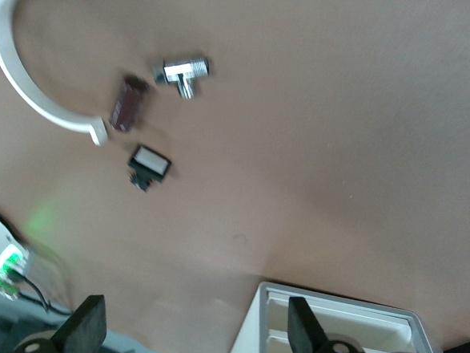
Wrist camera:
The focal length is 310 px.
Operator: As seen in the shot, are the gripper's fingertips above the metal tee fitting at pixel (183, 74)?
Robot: Nope
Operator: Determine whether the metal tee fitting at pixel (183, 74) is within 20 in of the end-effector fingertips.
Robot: Yep
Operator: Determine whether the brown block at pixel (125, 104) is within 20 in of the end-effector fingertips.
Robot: Yep
